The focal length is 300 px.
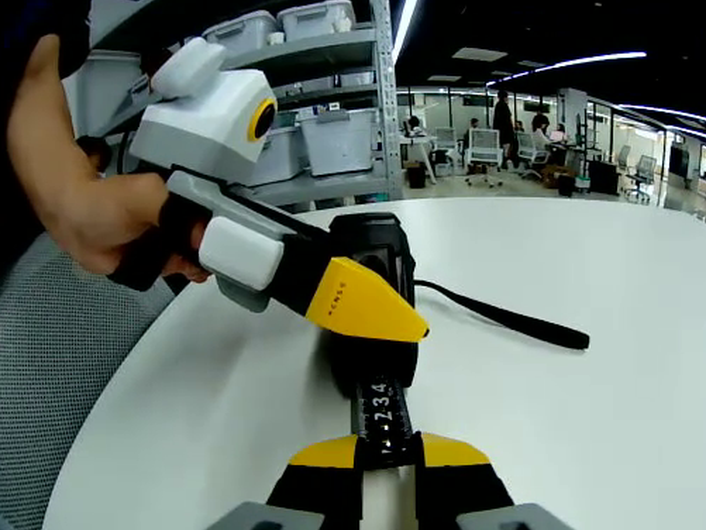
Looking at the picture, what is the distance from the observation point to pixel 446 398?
143 mm

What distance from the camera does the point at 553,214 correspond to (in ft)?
1.315

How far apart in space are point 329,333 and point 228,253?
115 millimetres

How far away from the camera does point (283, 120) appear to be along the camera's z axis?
1.258 m

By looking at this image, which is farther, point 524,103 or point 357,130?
point 524,103

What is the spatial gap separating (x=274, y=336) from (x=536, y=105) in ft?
22.172

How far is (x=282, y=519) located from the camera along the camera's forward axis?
50 mm

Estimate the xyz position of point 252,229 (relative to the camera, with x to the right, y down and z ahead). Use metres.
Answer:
(-0.043, -0.016, 0.121)

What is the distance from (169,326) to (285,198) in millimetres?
829

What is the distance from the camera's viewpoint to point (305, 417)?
14.5cm

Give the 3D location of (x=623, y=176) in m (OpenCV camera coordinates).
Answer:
(4.565, -1.737, 3.399)

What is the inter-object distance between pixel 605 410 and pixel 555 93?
22.528 feet

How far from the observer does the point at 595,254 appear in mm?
264

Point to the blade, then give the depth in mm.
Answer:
(381, 403), 122 mm

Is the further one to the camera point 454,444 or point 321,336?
point 321,336

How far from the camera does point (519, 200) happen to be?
486 mm

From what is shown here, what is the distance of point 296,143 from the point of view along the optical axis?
4.075ft

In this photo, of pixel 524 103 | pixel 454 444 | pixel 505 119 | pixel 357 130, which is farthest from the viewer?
pixel 524 103
